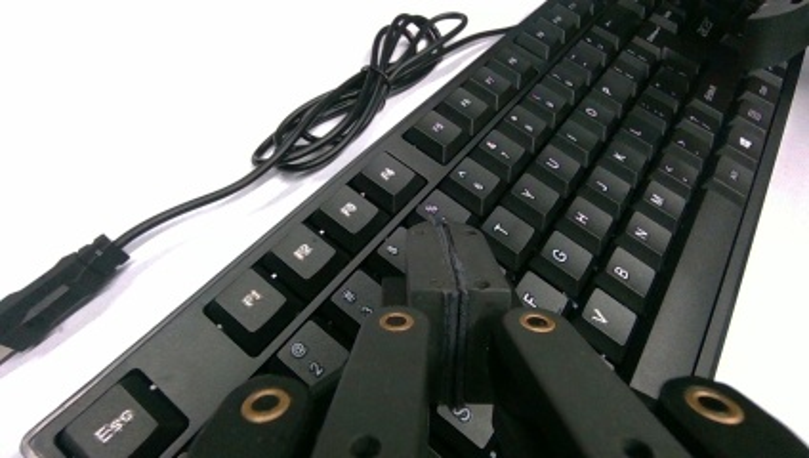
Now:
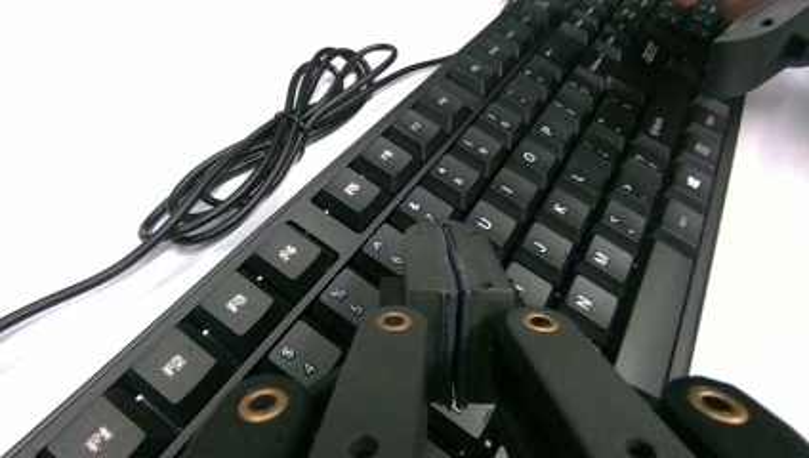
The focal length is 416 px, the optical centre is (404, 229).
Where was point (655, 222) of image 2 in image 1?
[706, 175]
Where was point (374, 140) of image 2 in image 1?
[453, 91]
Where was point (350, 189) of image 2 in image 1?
[436, 128]
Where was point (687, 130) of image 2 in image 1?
[740, 98]
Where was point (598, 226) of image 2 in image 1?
[654, 173]
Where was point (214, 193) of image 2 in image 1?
[312, 132]
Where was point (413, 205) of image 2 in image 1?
[490, 144]
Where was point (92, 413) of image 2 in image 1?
[243, 280]
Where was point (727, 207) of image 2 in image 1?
[777, 170]
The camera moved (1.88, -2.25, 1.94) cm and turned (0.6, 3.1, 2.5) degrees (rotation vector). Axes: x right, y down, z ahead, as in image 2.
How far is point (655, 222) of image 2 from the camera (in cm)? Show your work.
Same point in image 1: (706, 175)
Lens distortion: small
Without the rotation = (706, 175) rotated by (-0.6, -3.1, -2.5) degrees = (670, 169)
Parallax in y = 169 − 222 = -53 px
Pixels from centre = 169 − 229 = -60 px
Depth = (focal length × move down − pixels from centre × move ahead) / parallax = (416 × (-2.25) − (-60) × 1.94) / (-53) = (-936 − (-116.4)) / (-53) = -819.6 / (-53) = 15.5 cm
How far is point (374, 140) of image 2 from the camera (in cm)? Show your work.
Same point in image 1: (453, 91)
Lens distortion: small
Without the rotation = (453, 91) rotated by (-0.6, -3.1, -2.5) degrees = (424, 95)
Parallax in x = 424 − 374 = 50 px
Pixels from centre = 424 − 404 = 20 px
Depth = (focal length × move right − pixels from centre × move ahead) / parallax = (416 × 1.88 − 20 × 1.94) / 50 = (782.08 − 38.8) / 50 = 743.28 / 50 = 14.9 cm
